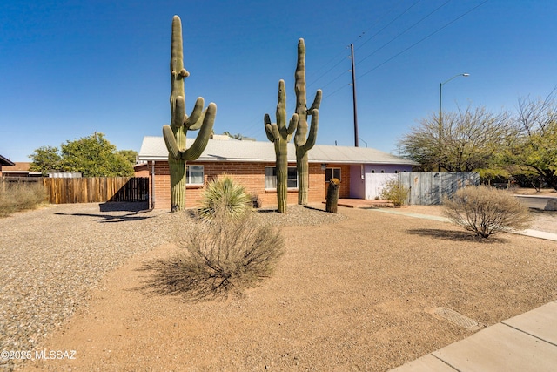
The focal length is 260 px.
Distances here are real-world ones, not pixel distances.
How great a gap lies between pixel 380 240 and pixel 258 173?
9.07m

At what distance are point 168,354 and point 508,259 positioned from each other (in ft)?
22.3

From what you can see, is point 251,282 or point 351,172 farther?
point 351,172

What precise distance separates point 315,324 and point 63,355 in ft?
8.86

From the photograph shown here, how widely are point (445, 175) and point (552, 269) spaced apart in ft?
44.2

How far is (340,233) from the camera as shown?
27.0 feet

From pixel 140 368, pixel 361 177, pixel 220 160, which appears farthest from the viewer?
pixel 361 177

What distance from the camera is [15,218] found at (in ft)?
37.5

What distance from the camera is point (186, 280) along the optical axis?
4.41 m

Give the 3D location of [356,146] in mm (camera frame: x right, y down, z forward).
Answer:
(7249, -3645, 24250)

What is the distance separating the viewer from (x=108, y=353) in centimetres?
270

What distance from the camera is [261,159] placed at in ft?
48.4

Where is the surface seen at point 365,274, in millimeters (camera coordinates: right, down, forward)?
(1621, 1645, 4828)

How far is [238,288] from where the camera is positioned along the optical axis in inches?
166

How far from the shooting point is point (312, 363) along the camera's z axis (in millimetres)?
2549

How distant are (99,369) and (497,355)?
3.91 metres

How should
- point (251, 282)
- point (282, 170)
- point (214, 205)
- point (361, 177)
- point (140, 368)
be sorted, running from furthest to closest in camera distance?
1. point (361, 177)
2. point (282, 170)
3. point (214, 205)
4. point (251, 282)
5. point (140, 368)

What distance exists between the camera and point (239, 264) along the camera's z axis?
4.30 m

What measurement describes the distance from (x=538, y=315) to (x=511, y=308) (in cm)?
26

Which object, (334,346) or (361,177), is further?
(361,177)

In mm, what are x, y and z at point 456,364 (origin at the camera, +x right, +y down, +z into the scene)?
(1714, 1718, 2510)

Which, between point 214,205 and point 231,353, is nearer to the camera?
point 231,353

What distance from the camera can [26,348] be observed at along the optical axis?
273 cm
